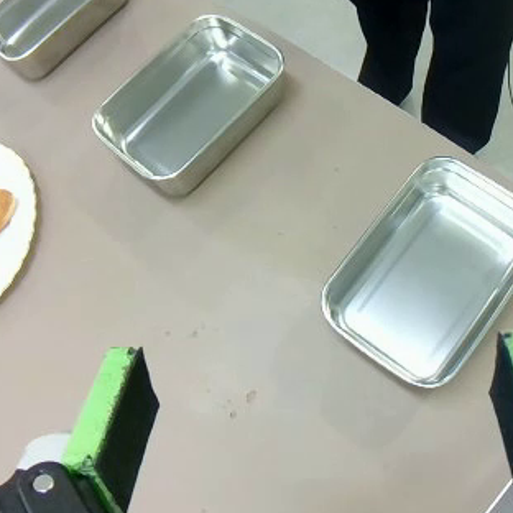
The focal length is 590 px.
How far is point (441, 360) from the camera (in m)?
0.499
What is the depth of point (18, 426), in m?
0.506
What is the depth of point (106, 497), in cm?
10.4
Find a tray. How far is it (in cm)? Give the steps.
Pixel: (420, 290)
Edges: (372, 225), (496, 314)
Span in the image = √((496 − 372)² + (314 − 225)²) = 153 px
Physical span ≈ 13.7 cm
Distance from the camera = focal length × physical span ÷ span in the image = 590 × 13.7 ÷ 153 = 52.8 cm
